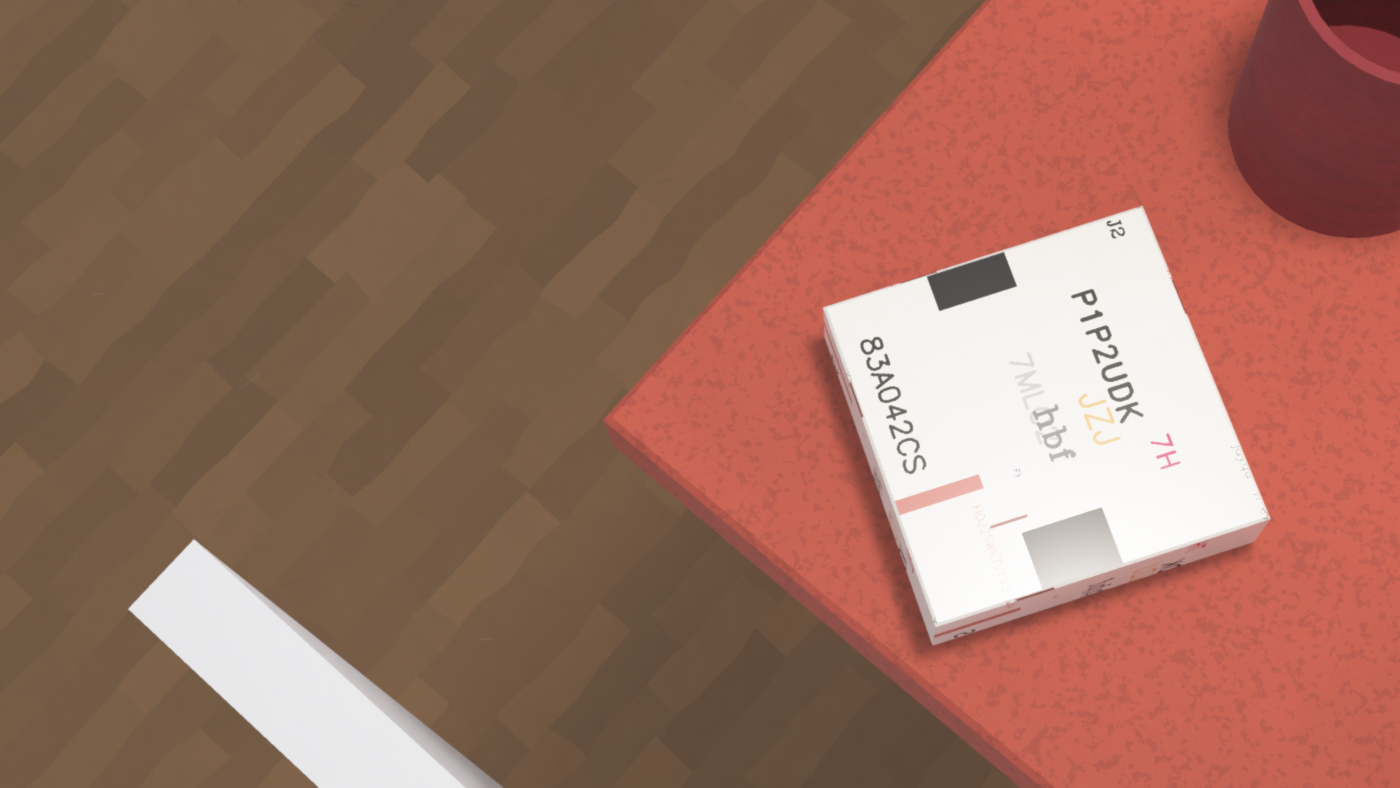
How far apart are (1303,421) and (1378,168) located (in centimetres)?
7.4

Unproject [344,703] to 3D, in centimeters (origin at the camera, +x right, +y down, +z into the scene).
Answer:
(-7.4, 6.5, 45.4)

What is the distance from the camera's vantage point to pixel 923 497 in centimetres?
56.9

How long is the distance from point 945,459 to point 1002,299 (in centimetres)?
4.7

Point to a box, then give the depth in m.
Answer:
(1042,425), 0.573 m

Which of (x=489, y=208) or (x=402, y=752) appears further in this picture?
(x=489, y=208)

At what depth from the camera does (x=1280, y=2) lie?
545 mm

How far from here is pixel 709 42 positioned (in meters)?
1.376

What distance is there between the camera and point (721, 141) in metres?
1.355

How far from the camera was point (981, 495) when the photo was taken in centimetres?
56.8

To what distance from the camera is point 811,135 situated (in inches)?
53.22

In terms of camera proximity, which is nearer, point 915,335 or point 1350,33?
point 915,335

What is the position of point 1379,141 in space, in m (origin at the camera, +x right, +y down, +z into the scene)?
(0.172, -0.064, 0.550)

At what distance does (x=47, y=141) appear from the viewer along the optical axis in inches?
54.68

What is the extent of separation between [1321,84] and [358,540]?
2.791ft

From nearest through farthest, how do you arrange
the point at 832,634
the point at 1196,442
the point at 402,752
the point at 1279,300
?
the point at 402,752
the point at 1196,442
the point at 1279,300
the point at 832,634

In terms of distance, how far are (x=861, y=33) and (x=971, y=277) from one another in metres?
0.808

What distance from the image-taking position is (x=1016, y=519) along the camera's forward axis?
0.566 meters
